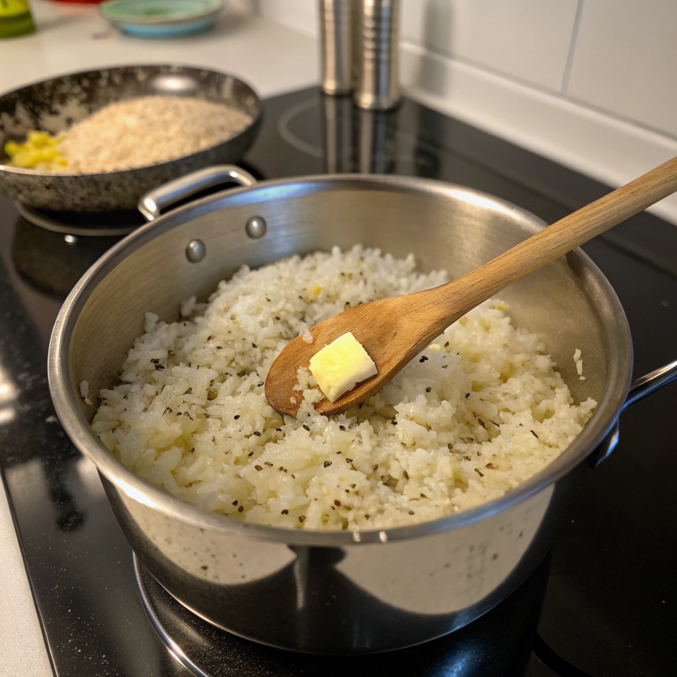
Not the length, the width: how wide is the pat of butter at column 341, row 366? Tell me briefly.
roughly 0.9 inches
In the real world, how long is the cooked white rice at column 353, row 453? Tell me briefly.
8.6 inches, roughly.
I'd like the distance from the camera to the cooked white rice at column 353, row 453. Tell me briefly.
Roughly 16.4 inches from the viewpoint.
So how far away from us is the pat of butter at column 341, row 366 in this picture? Tell me briefly.
It's roughly 16.9 inches from the lens.
